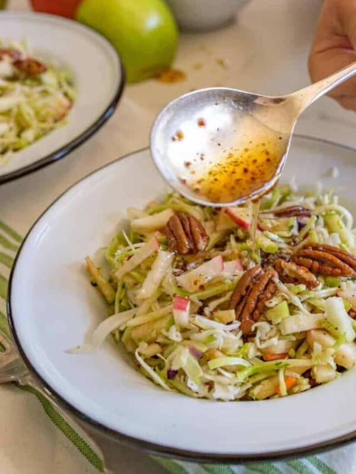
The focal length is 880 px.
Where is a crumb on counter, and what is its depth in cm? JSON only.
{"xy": [171, 76], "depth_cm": 61.9}
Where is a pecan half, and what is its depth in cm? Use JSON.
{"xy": [252, 296], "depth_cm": 39.2}
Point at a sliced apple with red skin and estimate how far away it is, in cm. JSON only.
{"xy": [201, 274], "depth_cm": 40.6}
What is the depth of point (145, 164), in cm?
47.1
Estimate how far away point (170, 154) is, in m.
0.413
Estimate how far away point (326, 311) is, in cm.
38.6
